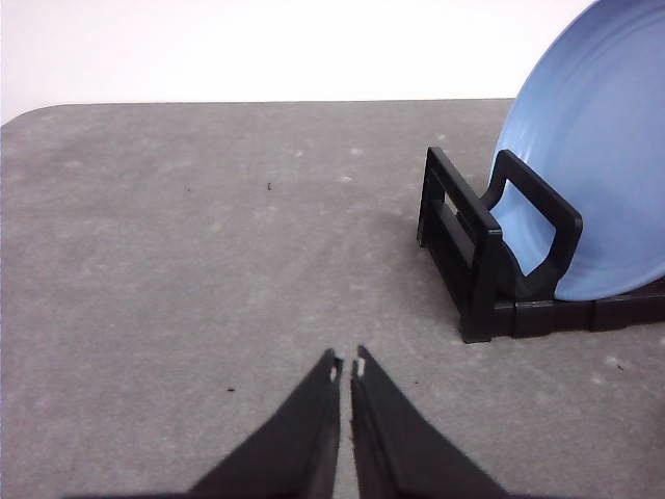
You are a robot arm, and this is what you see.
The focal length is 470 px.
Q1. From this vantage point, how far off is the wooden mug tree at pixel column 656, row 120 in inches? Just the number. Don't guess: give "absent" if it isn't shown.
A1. absent

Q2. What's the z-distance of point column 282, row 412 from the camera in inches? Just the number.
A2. 3.6

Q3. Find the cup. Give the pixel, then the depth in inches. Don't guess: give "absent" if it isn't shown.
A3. absent

